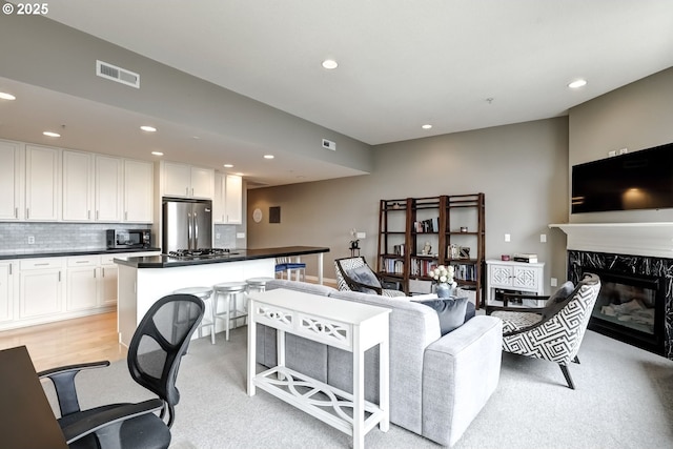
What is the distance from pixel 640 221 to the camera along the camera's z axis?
3602 mm

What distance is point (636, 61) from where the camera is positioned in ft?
10.5

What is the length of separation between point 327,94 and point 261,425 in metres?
3.52

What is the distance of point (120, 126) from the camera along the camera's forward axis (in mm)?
3514

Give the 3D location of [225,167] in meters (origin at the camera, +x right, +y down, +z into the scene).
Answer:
(-2.01, -1.03, 5.89)

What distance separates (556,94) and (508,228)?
2086mm

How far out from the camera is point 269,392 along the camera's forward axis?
2326 millimetres

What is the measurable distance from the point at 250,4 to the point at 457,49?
1862 millimetres

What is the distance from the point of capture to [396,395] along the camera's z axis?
6.74 feet

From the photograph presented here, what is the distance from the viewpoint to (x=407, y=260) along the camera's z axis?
5984 millimetres

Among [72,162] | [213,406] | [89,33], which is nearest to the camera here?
[213,406]

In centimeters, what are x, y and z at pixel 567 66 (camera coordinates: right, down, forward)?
(236, -161, 331)

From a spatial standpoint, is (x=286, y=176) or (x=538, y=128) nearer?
(x=538, y=128)

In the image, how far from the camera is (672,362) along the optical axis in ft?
10.4

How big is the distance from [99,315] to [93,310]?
0.16 metres

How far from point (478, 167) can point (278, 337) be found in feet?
14.6

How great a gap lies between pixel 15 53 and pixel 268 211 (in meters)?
6.33

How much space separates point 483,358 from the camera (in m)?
2.15

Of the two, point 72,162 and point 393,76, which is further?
point 72,162

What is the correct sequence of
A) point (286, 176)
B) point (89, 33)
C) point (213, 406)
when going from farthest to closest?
point (286, 176) → point (89, 33) → point (213, 406)

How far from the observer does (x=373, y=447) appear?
6.25 feet

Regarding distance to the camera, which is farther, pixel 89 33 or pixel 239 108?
pixel 239 108

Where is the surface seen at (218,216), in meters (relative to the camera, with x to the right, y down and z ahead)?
(-2.30, -0.16, 6.30)
